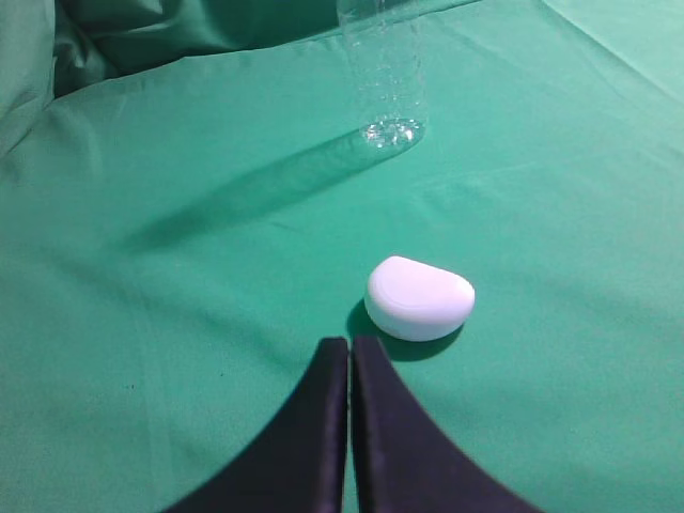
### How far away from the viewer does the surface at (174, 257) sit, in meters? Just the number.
0.382

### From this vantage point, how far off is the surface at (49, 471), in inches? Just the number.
11.1

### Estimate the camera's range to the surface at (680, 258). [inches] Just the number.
11.4

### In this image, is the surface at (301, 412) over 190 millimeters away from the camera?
No.

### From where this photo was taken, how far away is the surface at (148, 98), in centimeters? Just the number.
57.3

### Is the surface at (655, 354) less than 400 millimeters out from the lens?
Yes.

